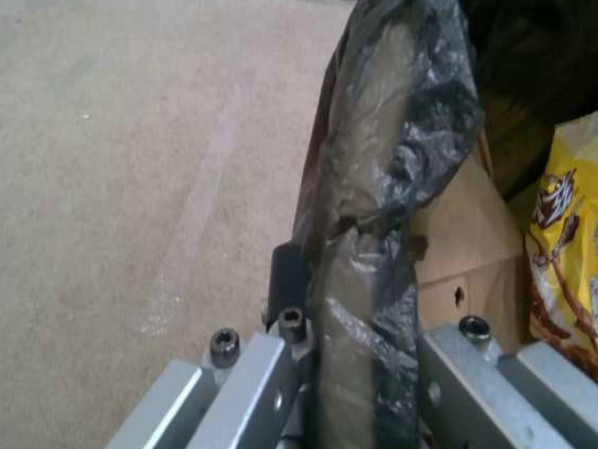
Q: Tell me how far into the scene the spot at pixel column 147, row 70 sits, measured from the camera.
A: Approximately 75.3cm
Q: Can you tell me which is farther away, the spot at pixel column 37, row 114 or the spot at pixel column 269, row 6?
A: The spot at pixel column 269, row 6
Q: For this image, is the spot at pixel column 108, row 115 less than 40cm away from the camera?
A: No
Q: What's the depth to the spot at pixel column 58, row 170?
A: Approximately 56.7cm
